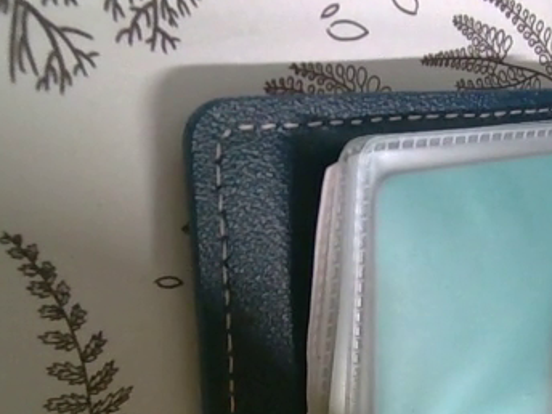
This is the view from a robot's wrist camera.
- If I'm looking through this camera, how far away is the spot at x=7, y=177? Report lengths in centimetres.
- 6.7 cm
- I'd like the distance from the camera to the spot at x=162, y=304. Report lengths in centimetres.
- 7.7 cm
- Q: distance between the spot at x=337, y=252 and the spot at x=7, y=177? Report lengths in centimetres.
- 3.9 cm
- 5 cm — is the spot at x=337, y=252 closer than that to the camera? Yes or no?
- no
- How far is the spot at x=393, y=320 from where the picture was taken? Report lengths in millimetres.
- 86 mm
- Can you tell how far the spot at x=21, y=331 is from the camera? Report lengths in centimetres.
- 7.0 cm
